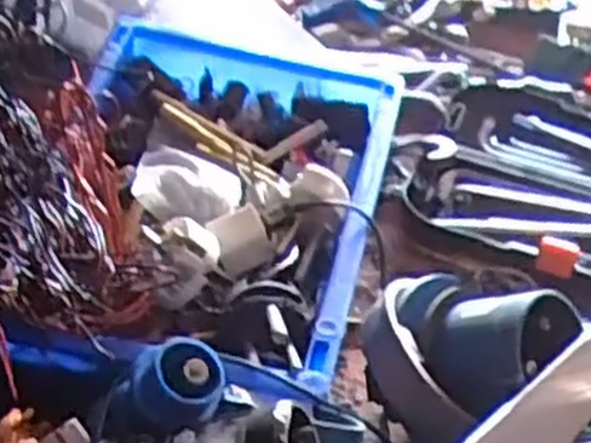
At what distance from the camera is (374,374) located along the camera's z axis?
0.528 metres

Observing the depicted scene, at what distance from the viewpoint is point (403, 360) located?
506 mm

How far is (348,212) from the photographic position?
57.4cm

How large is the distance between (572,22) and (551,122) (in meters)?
0.231

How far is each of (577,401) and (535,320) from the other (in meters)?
0.096

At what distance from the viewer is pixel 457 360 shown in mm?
504

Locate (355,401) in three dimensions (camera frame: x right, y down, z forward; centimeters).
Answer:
(3.6, 10.9, 57.7)

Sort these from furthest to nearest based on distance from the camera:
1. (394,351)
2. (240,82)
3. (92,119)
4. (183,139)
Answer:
1. (240,82)
2. (183,139)
3. (92,119)
4. (394,351)

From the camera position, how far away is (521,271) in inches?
26.55

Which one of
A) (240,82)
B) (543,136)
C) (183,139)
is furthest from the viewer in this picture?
(543,136)

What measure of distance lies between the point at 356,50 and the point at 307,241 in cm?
37.9

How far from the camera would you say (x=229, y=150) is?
647 mm

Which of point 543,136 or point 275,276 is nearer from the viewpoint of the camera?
point 275,276

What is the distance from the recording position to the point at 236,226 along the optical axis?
55.6 cm

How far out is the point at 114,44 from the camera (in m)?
0.691

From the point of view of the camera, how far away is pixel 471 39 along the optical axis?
95.7cm

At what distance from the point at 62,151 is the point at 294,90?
0.750 feet

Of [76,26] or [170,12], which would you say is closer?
[76,26]

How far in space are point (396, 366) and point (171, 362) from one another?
13.6 cm

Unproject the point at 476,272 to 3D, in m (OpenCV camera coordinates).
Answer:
(0.128, 0.036, 0.678)

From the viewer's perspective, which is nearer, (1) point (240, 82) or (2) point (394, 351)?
(2) point (394, 351)

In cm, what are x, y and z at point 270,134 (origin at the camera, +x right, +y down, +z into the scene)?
(-1.8, -6.2, 68.3)

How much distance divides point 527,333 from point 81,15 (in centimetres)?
37.7
